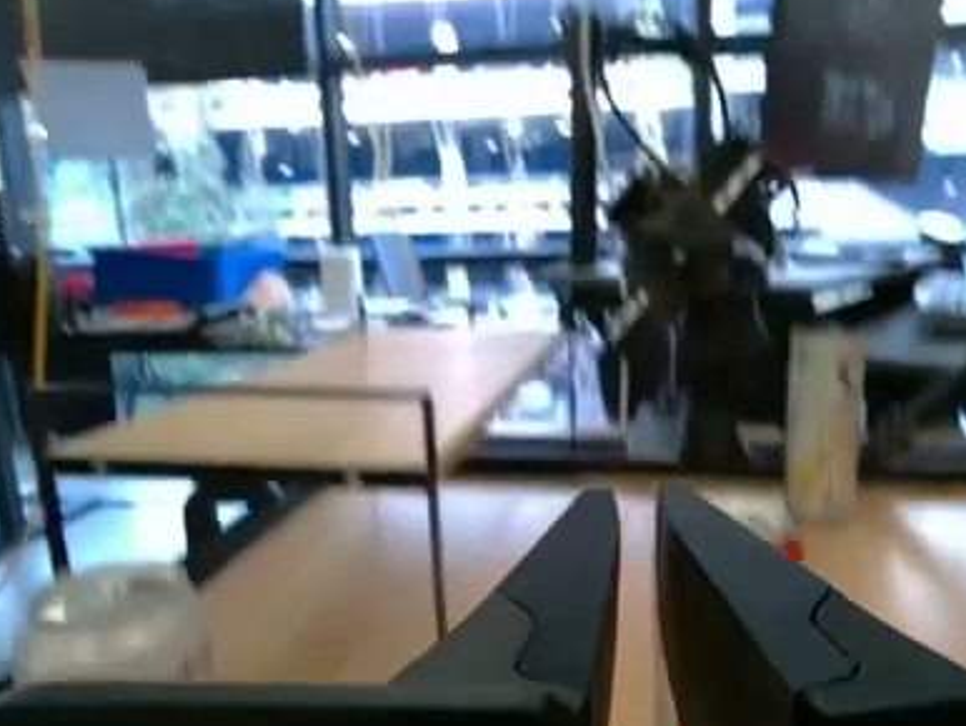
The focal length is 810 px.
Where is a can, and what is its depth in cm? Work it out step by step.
Location: (824, 441)
Endpoints: (820, 518), (829, 325)
Size in pixels = √((829 - 820)² + (518 - 325)²) = 193 px
Actual size ≈ 15.7 cm
Distance from the camera = focal length · actual size / size in pixels = 810 · 15.7 / 193 = 65.9 cm
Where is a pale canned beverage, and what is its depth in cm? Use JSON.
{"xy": [116, 624], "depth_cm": 28.3}
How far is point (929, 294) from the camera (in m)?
1.196
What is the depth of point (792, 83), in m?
1.000
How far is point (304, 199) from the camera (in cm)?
353.1
